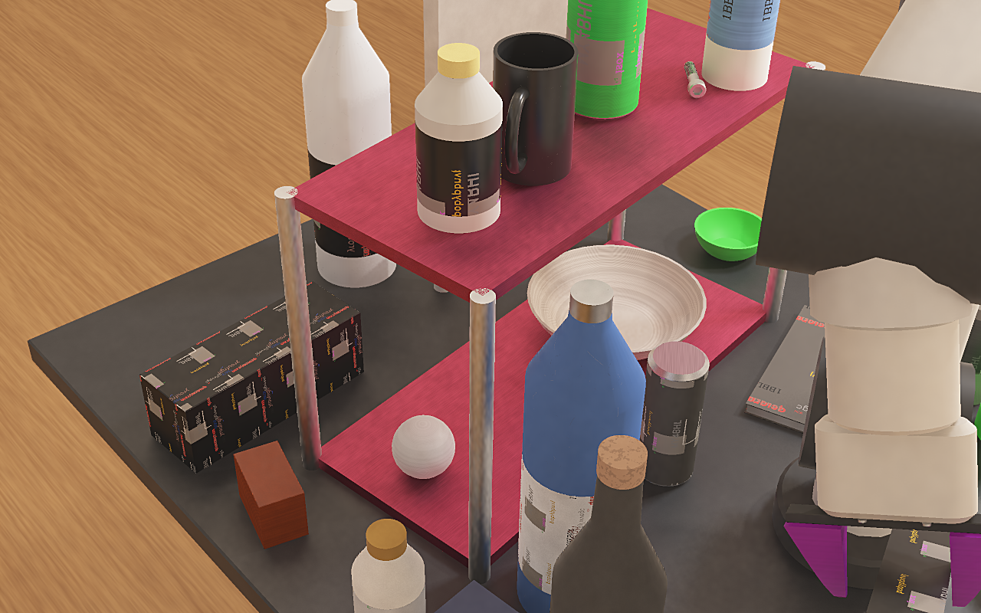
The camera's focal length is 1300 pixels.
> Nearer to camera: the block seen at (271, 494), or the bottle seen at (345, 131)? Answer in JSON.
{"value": "block"}
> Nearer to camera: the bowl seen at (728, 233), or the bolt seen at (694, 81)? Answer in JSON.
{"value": "bolt"}
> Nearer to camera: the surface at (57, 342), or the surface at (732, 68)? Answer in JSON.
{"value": "surface at (732, 68)"}
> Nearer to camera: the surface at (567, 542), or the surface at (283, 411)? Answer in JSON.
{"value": "surface at (567, 542)"}
